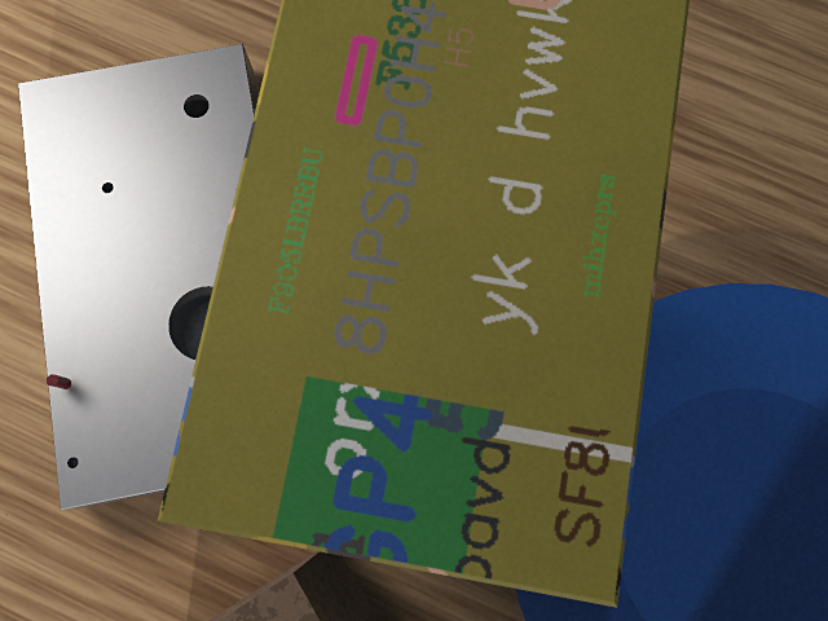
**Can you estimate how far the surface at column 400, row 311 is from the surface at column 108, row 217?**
11.0 inches

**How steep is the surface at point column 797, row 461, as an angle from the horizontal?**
0°

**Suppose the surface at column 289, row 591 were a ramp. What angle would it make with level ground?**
0°

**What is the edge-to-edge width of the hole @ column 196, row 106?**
0.5 inches

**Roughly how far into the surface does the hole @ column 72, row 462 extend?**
0.2 inches

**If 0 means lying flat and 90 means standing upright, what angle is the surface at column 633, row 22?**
0°

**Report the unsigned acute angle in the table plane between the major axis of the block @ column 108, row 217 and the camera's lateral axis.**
79°

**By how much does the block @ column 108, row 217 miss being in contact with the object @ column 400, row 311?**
0.2 inches

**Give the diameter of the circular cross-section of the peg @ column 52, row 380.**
0.2 inches

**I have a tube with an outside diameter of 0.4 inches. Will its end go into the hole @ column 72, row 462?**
No

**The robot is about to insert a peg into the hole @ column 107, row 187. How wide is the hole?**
0.2 inches

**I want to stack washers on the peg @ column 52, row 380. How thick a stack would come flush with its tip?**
0.5 inches

